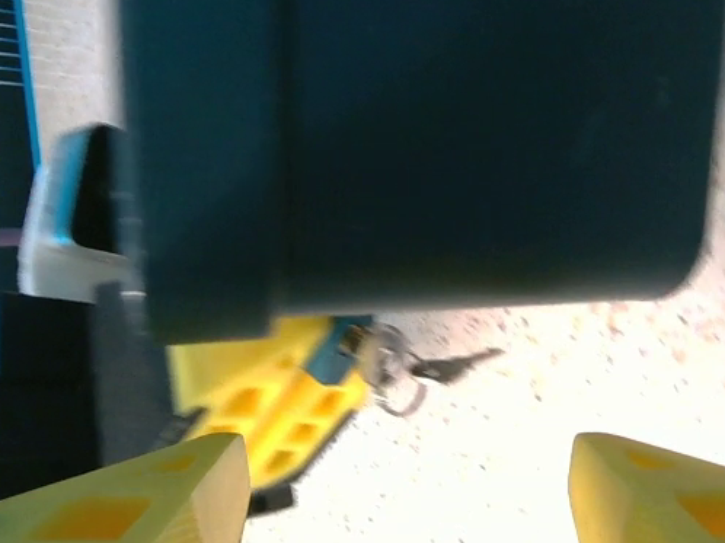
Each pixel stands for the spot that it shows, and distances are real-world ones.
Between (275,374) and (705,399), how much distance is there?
115 millimetres

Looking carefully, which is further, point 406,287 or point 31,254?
point 31,254

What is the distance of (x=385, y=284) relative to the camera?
65mm

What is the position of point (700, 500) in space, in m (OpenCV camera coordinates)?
(0.043, 0.029, 0.070)

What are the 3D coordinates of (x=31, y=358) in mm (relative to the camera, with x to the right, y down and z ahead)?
(-87, 23, 156)

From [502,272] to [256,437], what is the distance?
0.100 m

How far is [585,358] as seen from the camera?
17.7 cm

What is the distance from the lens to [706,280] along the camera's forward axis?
0.147 metres

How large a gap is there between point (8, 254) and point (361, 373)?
2.405 ft

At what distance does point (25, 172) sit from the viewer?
2.430ft

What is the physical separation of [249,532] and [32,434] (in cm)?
24.9

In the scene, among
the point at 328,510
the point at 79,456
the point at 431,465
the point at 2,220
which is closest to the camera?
the point at 79,456

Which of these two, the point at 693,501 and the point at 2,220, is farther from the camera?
the point at 2,220

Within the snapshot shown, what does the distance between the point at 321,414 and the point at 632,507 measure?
9.7cm

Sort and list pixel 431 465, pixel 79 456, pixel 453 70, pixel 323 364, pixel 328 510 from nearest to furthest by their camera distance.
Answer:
pixel 453 70, pixel 323 364, pixel 79 456, pixel 431 465, pixel 328 510

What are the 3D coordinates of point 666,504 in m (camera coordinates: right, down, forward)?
(0.036, 0.028, 0.066)

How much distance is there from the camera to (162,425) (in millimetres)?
130

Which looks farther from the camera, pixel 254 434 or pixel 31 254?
pixel 31 254

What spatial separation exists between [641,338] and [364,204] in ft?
0.435

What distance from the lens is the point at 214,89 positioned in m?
0.056

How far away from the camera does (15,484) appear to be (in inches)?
5.94

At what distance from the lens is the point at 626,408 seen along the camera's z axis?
6.62 inches

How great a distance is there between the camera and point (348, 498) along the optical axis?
28.3 centimetres
